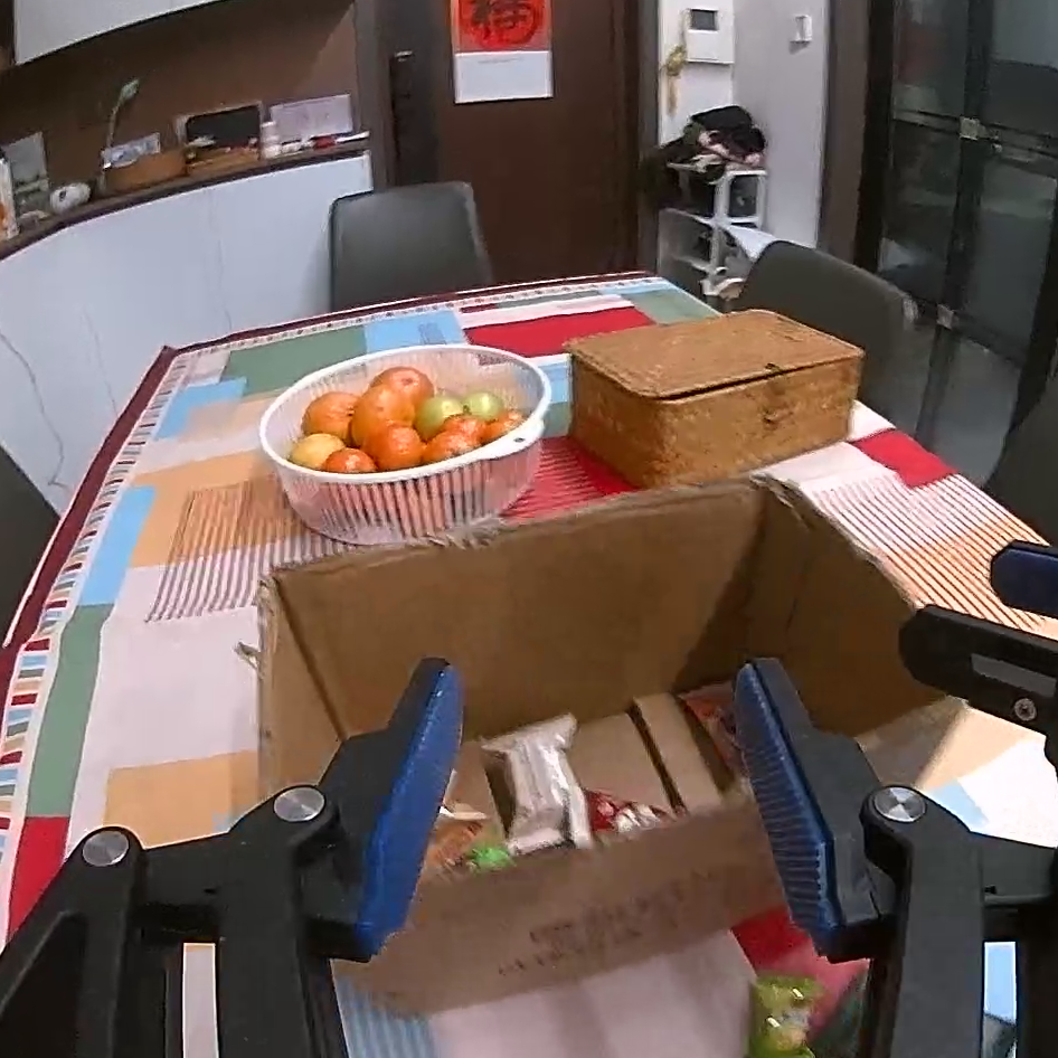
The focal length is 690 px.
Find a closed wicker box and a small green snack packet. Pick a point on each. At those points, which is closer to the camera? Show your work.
Closed wicker box: at (718, 388), depth ≈ 55.0 cm
Small green snack packet: at (778, 1019), depth ≈ 22.1 cm
Compare the depths: 22.1 < 55.0
Closer: small green snack packet
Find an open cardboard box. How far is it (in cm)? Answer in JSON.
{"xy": [594, 613], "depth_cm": 32.1}
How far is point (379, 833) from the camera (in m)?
0.078
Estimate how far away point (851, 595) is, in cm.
27.4
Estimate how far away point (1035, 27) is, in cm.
101.5
